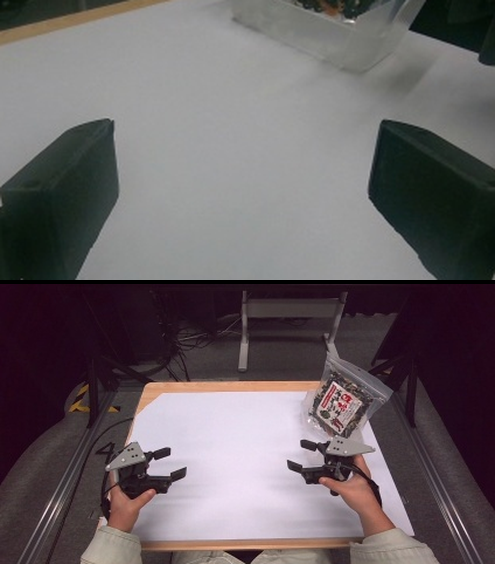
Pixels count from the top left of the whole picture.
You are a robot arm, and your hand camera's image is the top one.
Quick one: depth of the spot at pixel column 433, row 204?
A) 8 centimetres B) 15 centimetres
A
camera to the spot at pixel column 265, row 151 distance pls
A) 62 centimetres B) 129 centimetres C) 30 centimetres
C
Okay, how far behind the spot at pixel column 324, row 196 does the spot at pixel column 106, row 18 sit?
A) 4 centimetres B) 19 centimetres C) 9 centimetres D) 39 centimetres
B
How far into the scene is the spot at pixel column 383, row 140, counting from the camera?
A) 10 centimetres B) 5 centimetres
A
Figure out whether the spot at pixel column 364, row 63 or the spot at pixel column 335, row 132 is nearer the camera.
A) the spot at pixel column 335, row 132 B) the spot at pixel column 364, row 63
A
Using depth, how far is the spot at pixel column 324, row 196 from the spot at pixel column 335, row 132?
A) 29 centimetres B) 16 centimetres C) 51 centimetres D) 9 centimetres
D
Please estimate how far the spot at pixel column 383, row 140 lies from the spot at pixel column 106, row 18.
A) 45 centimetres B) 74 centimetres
A
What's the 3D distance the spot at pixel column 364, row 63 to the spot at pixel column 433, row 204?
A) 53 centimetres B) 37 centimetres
B
